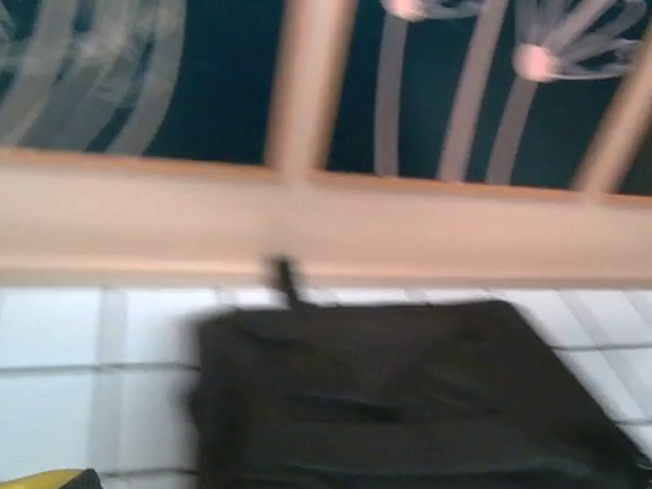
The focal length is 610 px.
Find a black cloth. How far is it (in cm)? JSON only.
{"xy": [414, 479], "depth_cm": 36.4}
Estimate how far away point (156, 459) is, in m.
0.433
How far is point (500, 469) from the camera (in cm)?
38.1
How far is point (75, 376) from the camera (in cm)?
47.1
